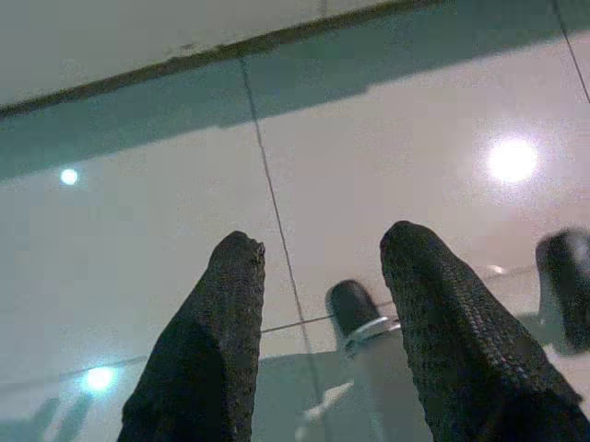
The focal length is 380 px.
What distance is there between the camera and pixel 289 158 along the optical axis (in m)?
0.677

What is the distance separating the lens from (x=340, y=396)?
0.596m

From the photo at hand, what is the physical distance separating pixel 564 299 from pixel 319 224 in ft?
1.306

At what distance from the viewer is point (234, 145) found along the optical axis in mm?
684

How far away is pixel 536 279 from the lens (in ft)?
2.006

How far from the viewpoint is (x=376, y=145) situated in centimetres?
66.9

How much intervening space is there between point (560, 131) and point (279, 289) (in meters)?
0.558

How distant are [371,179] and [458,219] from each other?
0.163 m

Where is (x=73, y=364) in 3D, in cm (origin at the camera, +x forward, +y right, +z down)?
(66.0, -39.8, 25.5)

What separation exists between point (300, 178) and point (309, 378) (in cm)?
33.9

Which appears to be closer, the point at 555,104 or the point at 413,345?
the point at 413,345

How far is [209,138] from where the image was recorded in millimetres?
688

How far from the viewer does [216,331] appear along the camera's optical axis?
67 millimetres

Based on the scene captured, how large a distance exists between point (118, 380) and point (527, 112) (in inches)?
33.69

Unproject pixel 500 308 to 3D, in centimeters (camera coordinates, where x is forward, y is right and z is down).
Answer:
(6.8, 3.7, 1.6)

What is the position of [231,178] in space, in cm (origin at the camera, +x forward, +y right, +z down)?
(67.7, -11.9, -7.5)

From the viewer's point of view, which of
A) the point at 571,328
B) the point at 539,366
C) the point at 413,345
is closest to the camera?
the point at 539,366

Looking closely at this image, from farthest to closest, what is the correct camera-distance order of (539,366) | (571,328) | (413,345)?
(571,328) > (413,345) > (539,366)

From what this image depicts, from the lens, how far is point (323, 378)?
1.987 ft

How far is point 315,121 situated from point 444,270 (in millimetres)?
638

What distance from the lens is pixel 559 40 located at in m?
0.675

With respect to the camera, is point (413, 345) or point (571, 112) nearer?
point (413, 345)
